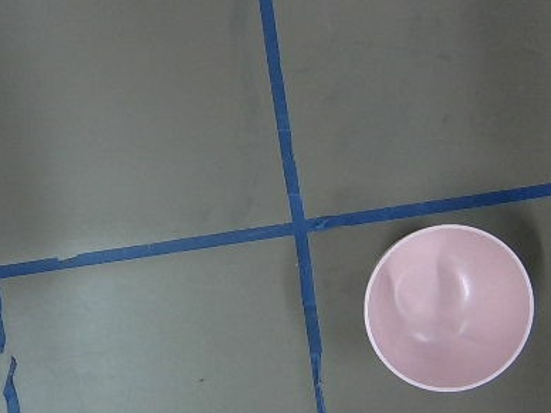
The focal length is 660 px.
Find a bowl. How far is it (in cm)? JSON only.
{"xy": [449, 294], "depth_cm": 51.4}
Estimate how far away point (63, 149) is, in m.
0.504
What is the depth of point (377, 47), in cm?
50.1
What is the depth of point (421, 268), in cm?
51.3
